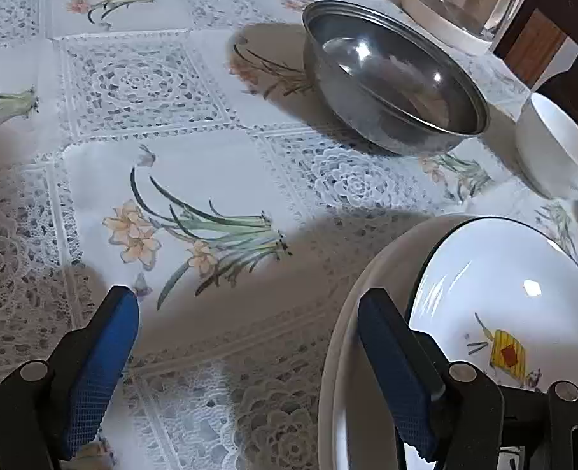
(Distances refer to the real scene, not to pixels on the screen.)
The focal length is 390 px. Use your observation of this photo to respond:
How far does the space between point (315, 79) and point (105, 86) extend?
0.125 meters

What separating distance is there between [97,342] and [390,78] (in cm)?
27.0

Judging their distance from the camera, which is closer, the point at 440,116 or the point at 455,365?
the point at 455,365

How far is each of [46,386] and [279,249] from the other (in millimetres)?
125

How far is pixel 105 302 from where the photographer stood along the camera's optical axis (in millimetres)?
100

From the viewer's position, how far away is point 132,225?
0.521 ft

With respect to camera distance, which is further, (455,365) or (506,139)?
(506,139)

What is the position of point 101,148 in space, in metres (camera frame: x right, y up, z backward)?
(-0.092, 0.042, -0.174)

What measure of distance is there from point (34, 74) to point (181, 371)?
0.618 ft

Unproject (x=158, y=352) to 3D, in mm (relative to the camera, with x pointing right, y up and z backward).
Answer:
(-47, -44, -135)

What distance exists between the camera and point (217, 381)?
0.137 metres

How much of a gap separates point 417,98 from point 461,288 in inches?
6.68

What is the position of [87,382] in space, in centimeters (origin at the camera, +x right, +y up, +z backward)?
(-4.4, -3.4, -7.5)

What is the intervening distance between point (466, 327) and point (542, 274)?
62 millimetres

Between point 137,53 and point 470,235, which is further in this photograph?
point 137,53

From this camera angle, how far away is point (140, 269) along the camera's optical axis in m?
0.150

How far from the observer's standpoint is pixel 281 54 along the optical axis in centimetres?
28.0

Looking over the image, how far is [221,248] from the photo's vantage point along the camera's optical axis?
170 millimetres

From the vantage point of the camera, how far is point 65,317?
0.127 meters

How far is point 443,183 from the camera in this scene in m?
0.258

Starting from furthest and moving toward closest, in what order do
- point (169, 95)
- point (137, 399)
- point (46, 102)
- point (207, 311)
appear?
1. point (169, 95)
2. point (46, 102)
3. point (207, 311)
4. point (137, 399)

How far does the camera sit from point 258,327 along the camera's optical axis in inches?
6.14

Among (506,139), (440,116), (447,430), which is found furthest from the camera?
(506,139)
